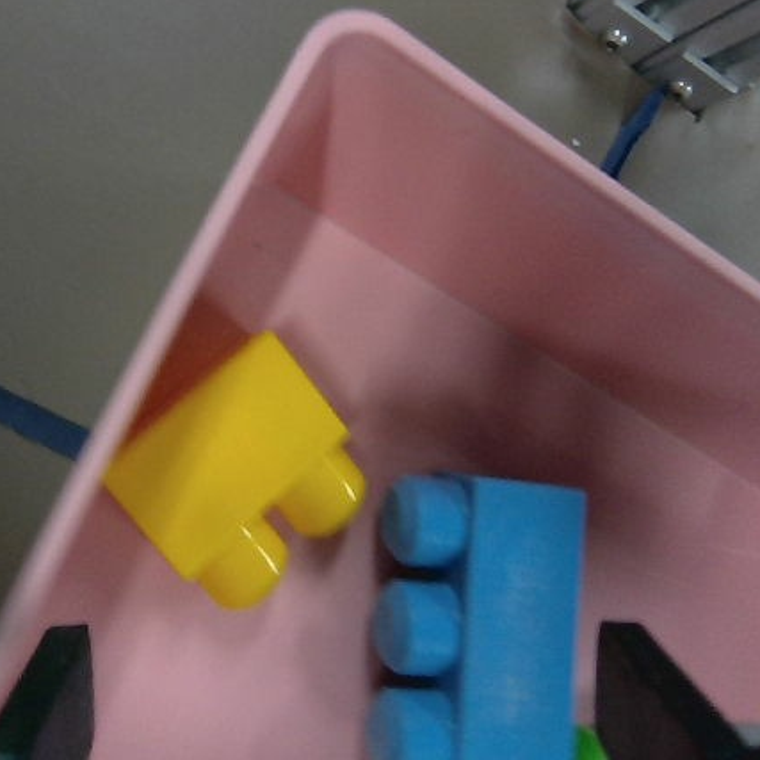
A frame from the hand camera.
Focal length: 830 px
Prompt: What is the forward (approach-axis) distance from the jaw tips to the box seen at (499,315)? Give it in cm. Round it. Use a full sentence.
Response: For the fingertips to be even with the box seen at (499,315), the arm must advance 14 cm.

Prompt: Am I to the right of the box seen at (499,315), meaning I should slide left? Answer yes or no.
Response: No

